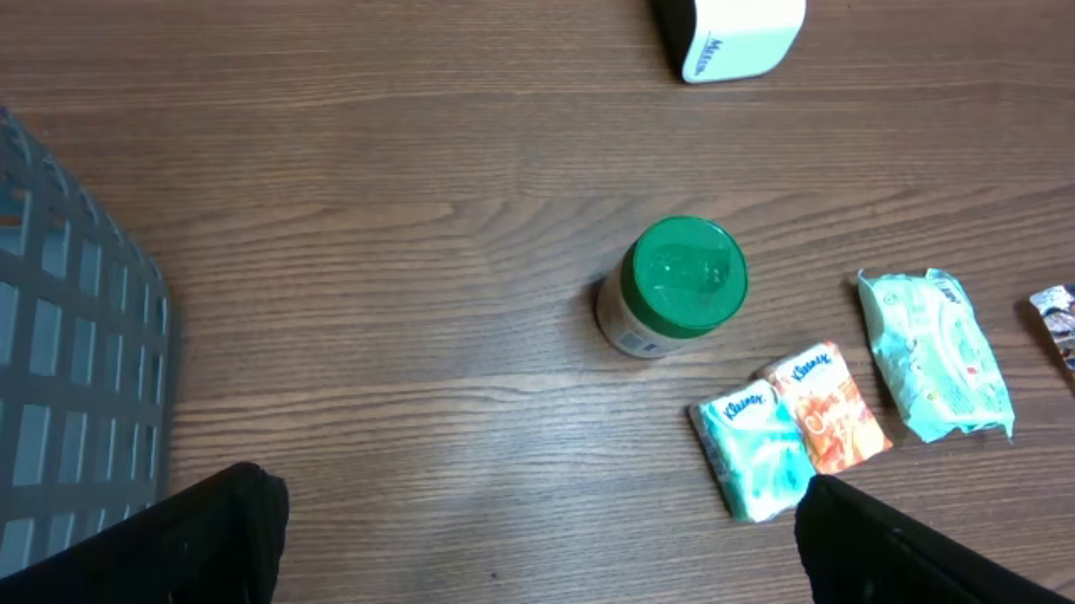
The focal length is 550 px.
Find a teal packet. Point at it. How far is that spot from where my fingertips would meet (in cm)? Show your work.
Where the fingertips would meet: pixel (533, 496), depth ≈ 9.5 cm
Teal packet: pixel (744, 425), depth ≈ 32.9 cm
Ahead = object depth − fingertip depth = 32.9 − 9.5 = 23.4 cm
Right of the fingertips ≈ 12.6 cm
Down from the fingertips ≈ 4.0 cm
Total distance = √(ahead² + right² + down²) = √(23.4² + 12.6² + 4.0²) = 26.9 cm
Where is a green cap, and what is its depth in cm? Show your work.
Location: (684, 262)
Edge pixels: (641, 321), (727, 235)
Size in pixels = √((727 − 641)² + (321 − 235)²) = 122 px
Actual size ≈ 6.9 cm
Depth = focal length × actual size ÷ size in pixels = 550 × 6.9 ÷ 122 = 31.1 cm
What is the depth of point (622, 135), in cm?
41.1
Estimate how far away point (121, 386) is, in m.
0.253
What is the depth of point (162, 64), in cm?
37.9
